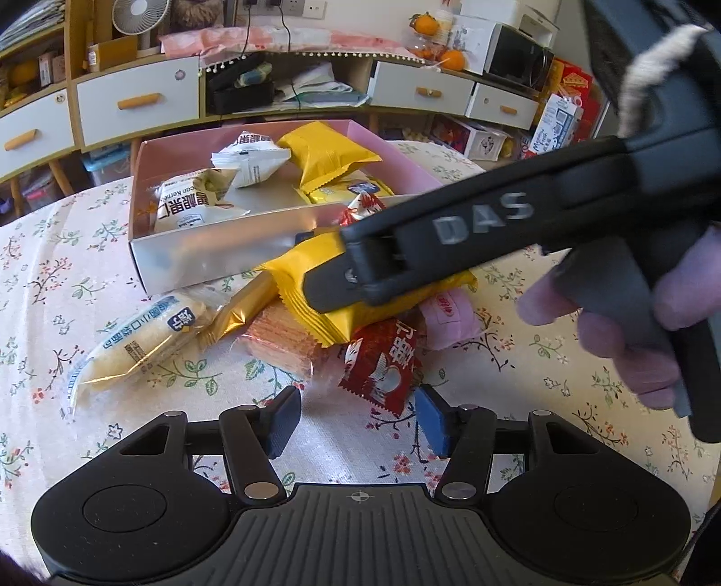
depth at the pale rice-cracker packet at pixel x=140, y=343: 6.0 inches
camera proximity the open cardboard box at pixel x=198, y=257 vs the red snack packet at pixel x=383, y=365: the red snack packet
viewer distance to the pink packet at pixel x=451, y=316: 7.6 inches
the wafer pack at pixel x=280, y=343 distance from lens: 6.5 inches
distance camera to the point at x=486, y=322: 9.2 inches
true distance the wafer pack at pixel x=280, y=343 to the point at x=315, y=245: 2.0 inches
real distance the pale rice-cracker packet at pixel x=140, y=343 to the pink packet at pixel x=451, y=316: 7.0 inches
